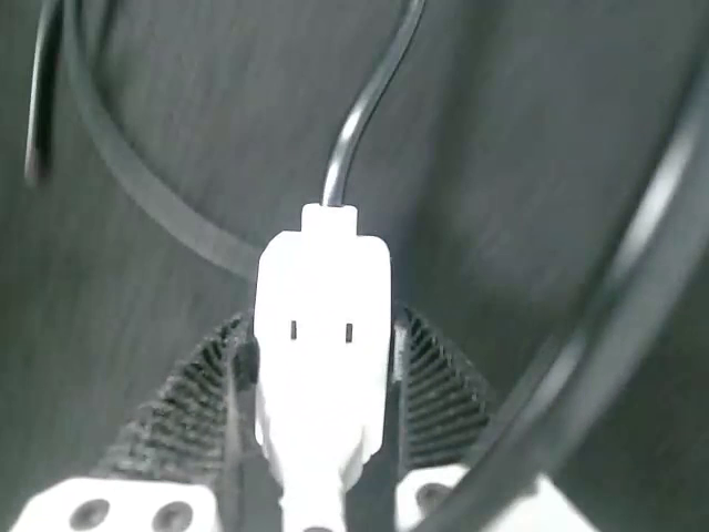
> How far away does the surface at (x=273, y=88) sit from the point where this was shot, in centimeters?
roughly 15.3 cm
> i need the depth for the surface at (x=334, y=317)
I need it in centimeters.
roughly 11.8 cm
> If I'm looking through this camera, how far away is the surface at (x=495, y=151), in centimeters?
roughly 14.9 cm
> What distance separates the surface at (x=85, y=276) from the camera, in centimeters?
roughly 15.5 cm
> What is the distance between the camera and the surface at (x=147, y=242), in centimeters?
roughly 15.4 cm
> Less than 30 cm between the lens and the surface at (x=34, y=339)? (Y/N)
Y
